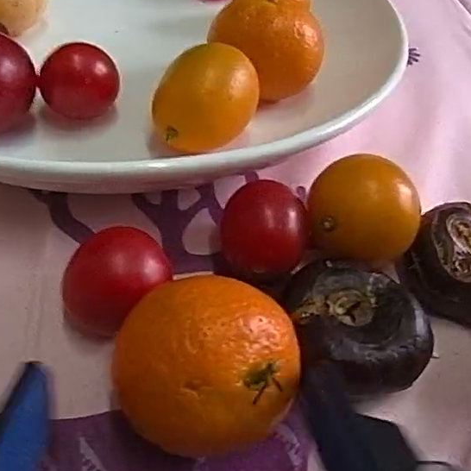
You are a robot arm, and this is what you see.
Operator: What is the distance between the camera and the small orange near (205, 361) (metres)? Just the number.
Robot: 0.110
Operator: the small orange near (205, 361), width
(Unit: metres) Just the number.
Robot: 0.043
